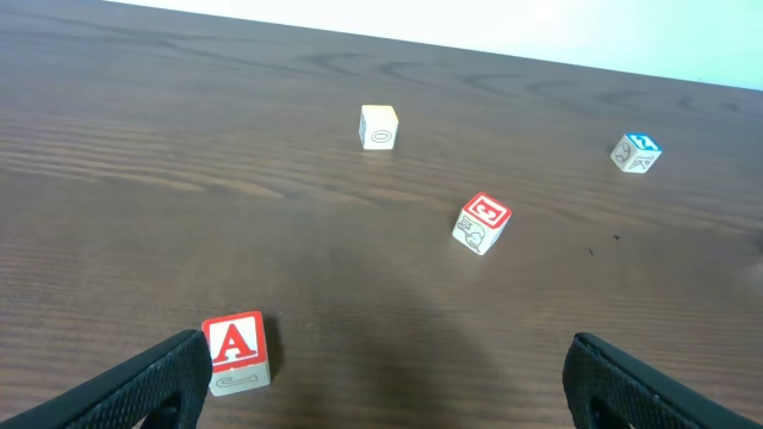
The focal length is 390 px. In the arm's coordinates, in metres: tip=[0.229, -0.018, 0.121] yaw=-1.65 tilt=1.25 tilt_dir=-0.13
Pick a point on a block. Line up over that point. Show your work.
Block: pixel (235, 350)
Spot straight below the gripper: below the picture
Offset right in the picture ≈ -0.058 m
Offset up in the picture ≈ 0.045 m
Picture right, in the arm's axes = (cos(yaw), sin(yaw)) = (cos(-1.65), sin(-1.65)) = (-0.079, -0.997)
Picture up, in the arm's axes = (-sin(yaw), cos(yaw)) = (0.997, -0.079)
Move = offset right · picture right + offset up · picture up = -0.058 · (-0.079, -0.997) + 0.045 · (0.997, -0.079) = (0.049, 0.054) m
Goal = tip + move = (0.229, -0.018) + (0.049, 0.054) = (0.278, 0.036) m
Length of the move = √(0.049² + 0.054²) = 0.073 m
Lined up before the move (within 0.02 m)? 0.073 ≥ 0.02, so no
